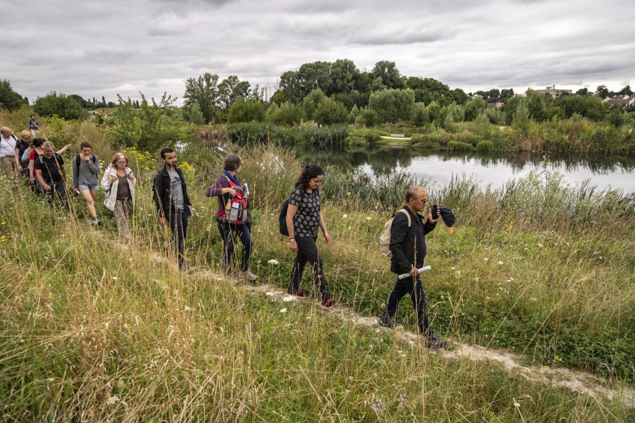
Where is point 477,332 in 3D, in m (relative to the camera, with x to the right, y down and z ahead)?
(1.72, 1.30, 4.12)

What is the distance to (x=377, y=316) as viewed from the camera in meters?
4.37

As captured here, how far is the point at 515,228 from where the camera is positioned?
7.75m

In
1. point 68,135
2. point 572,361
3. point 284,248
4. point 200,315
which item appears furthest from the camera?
point 68,135

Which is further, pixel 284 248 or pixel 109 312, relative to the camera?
pixel 284 248

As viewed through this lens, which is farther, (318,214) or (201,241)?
(201,241)

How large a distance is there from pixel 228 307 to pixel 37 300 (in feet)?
4.41

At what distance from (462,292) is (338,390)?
2591mm

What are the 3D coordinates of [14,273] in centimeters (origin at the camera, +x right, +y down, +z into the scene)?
(-218, 44, 275)

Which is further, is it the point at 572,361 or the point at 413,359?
the point at 572,361

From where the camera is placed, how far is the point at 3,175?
7.46 metres

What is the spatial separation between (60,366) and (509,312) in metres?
4.01

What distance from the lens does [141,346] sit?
2.36m

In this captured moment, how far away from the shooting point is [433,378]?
108 inches

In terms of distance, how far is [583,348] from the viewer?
3.78 metres

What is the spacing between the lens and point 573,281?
486cm

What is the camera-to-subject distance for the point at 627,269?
5953 mm

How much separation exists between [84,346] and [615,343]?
452 centimetres

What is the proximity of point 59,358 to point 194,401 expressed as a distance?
2.55 ft

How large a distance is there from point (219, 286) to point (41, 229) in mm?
3128

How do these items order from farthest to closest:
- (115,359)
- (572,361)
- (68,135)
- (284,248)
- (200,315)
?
(68,135), (284,248), (572,361), (200,315), (115,359)

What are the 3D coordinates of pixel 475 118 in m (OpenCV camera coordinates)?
(17.81, -10.47, 43.25)

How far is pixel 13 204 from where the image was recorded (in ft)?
18.3
